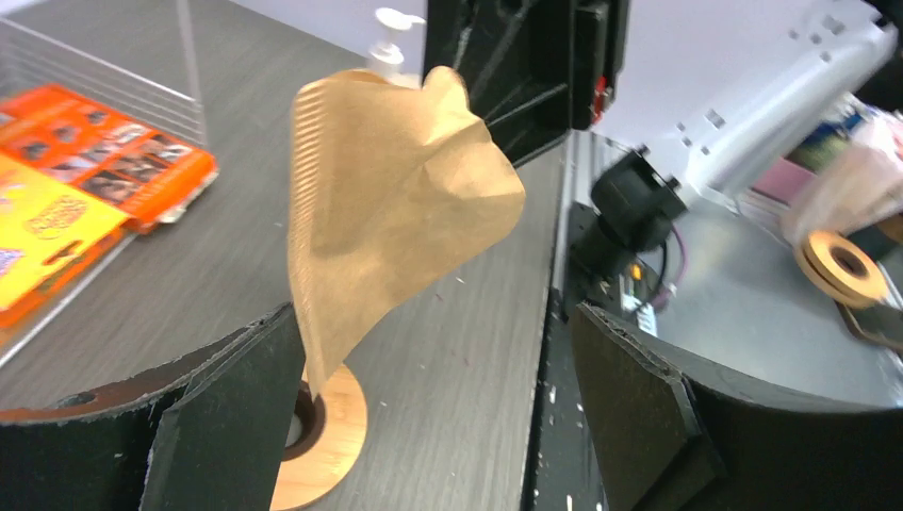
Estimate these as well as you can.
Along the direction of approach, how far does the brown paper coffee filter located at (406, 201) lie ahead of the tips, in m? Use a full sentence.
For the fingertips to be even with the brown paper coffee filter located at (406, 201), the arm must advance 0.021 m.
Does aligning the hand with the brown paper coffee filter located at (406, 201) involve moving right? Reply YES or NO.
NO
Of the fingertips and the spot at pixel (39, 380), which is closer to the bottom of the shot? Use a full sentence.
The spot at pixel (39, 380) is closer to the bottom edge than the fingertips.
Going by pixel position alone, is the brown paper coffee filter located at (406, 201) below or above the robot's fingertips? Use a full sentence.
The brown paper coffee filter located at (406, 201) appears above the robot's fingertips in the image.
